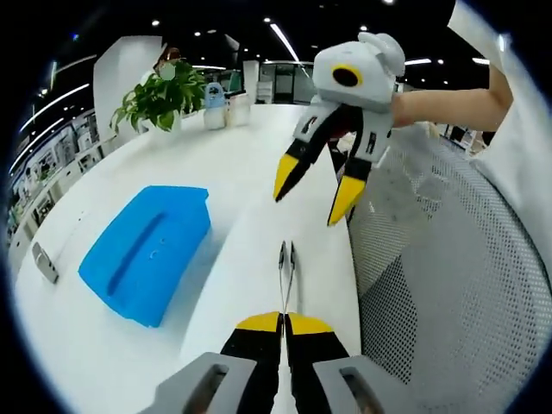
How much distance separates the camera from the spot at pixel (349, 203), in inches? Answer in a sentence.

The spot at pixel (349, 203) lies at roughly 5.7 in from the camera.

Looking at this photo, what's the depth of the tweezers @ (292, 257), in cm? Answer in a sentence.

Along the camera's viewing axis, the tweezers @ (292, 257) is 19.9 cm out.

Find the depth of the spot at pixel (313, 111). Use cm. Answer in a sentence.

The range from the camera to the spot at pixel (313, 111) is 16.6 cm.

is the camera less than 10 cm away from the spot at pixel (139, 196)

no

